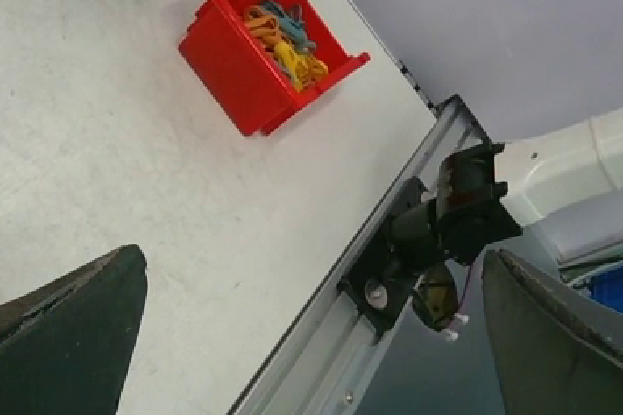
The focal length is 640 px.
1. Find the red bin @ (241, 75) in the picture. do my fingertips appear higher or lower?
Lower.
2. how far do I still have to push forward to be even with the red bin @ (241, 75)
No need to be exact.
About 329 millimeters.
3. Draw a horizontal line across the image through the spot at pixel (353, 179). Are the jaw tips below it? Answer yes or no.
Yes.
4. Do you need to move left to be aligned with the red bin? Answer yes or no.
Yes
